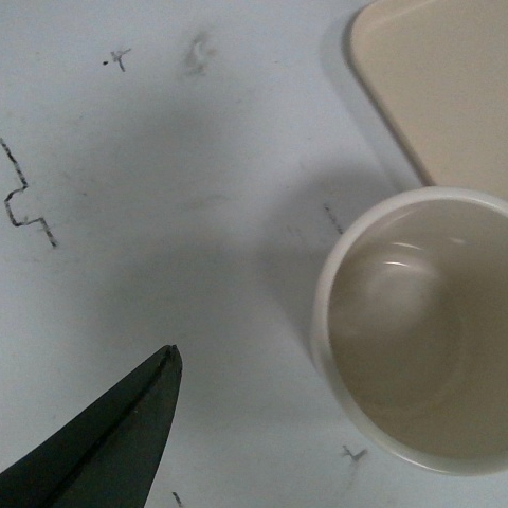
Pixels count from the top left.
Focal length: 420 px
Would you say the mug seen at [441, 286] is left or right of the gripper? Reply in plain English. Right, as far as I can tell.
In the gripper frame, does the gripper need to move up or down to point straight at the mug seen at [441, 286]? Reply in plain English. The gripper should go down.
